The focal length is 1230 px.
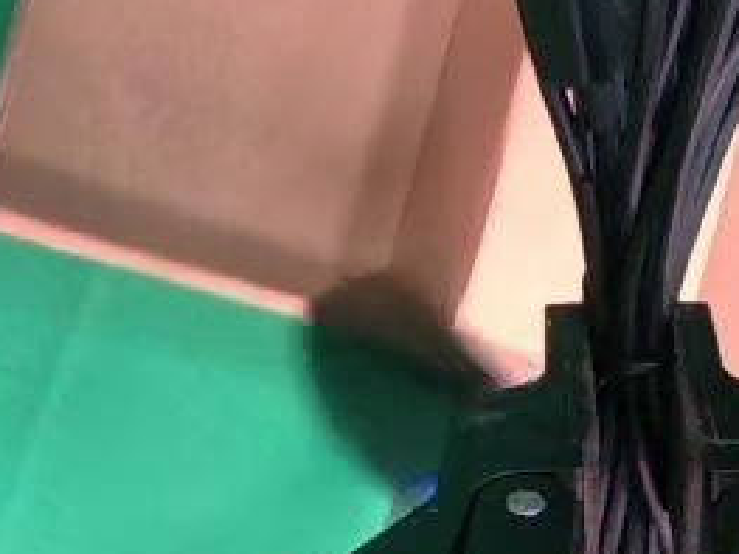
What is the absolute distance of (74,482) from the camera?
1.585 ft

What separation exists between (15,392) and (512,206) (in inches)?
8.14

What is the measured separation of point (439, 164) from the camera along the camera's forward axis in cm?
52.5

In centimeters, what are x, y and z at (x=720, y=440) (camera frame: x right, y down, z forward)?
(3.6, 1.7, 12.0)

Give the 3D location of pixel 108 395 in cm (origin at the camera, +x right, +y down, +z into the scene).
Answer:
(-9.7, 4.6, 48.7)

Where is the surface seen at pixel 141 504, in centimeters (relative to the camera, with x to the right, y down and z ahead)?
(-8.7, 9.0, 49.4)

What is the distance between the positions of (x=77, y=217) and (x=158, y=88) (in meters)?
0.058

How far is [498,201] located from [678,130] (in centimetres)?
37.5

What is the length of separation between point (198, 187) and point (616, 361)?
0.368 metres

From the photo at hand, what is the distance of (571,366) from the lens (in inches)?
5.41

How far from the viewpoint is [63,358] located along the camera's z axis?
47.9 cm

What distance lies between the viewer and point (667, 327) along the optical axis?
14.2cm

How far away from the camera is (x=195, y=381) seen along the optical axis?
500mm

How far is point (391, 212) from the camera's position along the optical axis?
529 mm

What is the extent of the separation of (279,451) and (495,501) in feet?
1.341

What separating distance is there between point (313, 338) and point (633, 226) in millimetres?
385

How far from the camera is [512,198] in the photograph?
0.514 metres

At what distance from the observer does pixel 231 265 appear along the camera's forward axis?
19.79 inches
